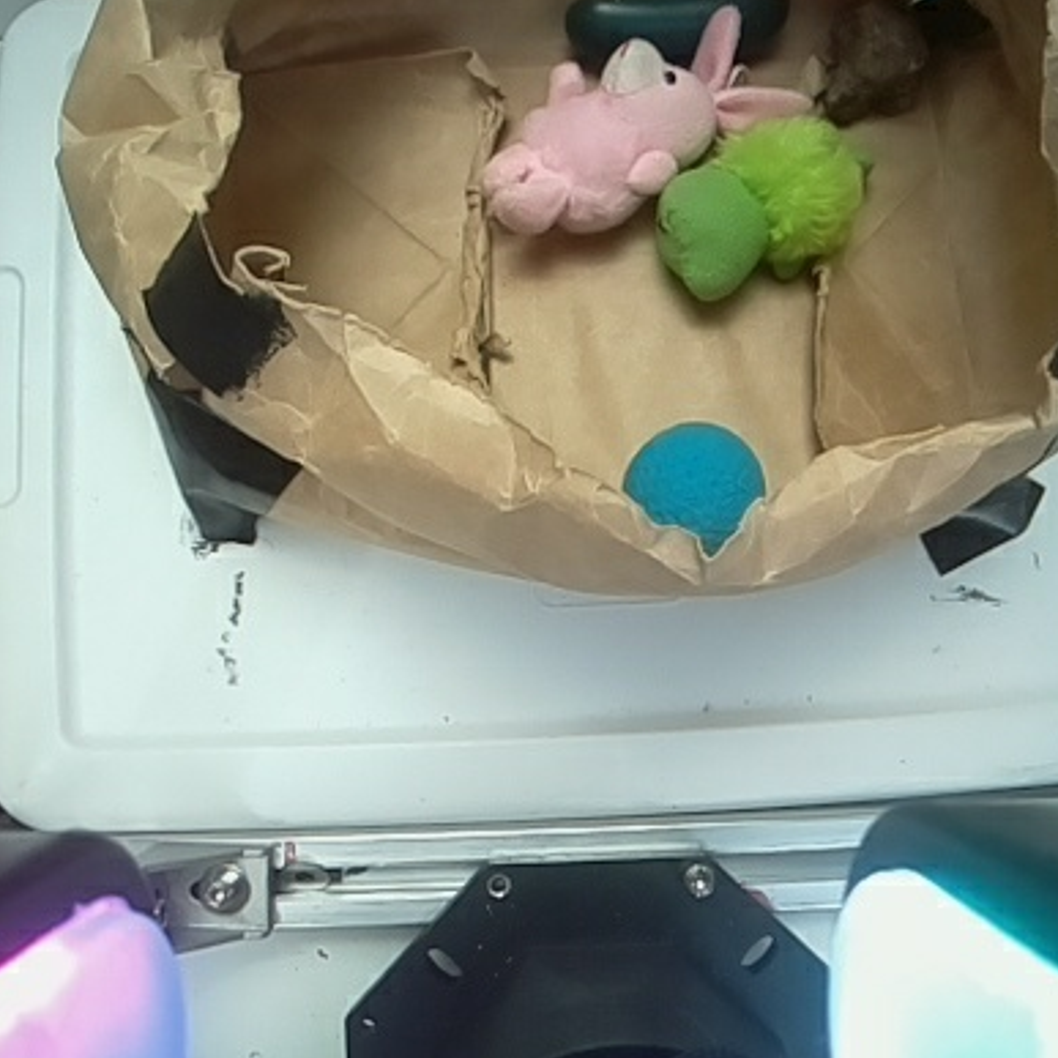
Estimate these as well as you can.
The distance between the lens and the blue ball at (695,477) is 250 mm.
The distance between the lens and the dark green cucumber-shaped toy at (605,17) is 284 mm.
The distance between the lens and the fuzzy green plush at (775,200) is 261 mm.
